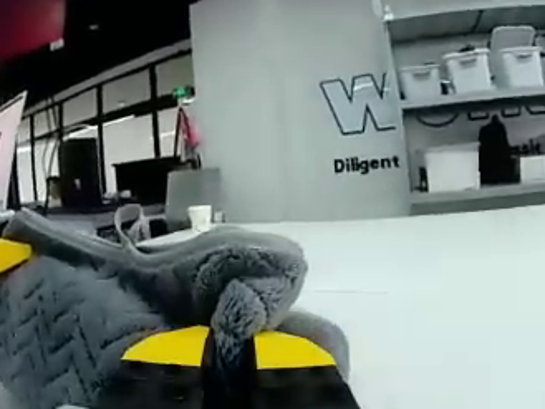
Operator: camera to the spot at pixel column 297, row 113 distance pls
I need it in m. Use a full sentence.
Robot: From the lens, the spot at pixel column 297, row 113 is about 2.55 meters away.
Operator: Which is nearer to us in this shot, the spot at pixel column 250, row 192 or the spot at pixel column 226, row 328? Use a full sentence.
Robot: Measured from the camera, the closer of the spot at pixel column 250, row 192 and the spot at pixel column 226, row 328 is the spot at pixel column 226, row 328.
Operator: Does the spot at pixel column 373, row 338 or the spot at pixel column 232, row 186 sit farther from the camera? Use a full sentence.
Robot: Comparing how far the spot at pixel column 373, row 338 and the spot at pixel column 232, row 186 are from the camera, the farther is the spot at pixel column 232, row 186.
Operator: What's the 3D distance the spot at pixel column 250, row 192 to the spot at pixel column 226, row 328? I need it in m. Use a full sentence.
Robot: Going straight from the spot at pixel column 250, row 192 to the spot at pixel column 226, row 328 covers 2.68 meters.
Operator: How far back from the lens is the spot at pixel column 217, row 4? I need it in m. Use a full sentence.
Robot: The spot at pixel column 217, row 4 sits 2.74 meters from the camera.
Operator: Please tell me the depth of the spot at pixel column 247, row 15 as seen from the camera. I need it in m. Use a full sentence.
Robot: The spot at pixel column 247, row 15 lies at roughly 2.65 meters from the camera.
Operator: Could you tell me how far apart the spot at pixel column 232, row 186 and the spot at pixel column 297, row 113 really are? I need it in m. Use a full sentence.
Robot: Going straight from the spot at pixel column 232, row 186 to the spot at pixel column 297, row 113 covers 0.79 meters.
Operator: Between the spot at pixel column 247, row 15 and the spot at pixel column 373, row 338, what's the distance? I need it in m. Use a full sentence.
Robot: The 3D distance between the spot at pixel column 247, row 15 and the spot at pixel column 373, row 338 comes to 2.91 meters.
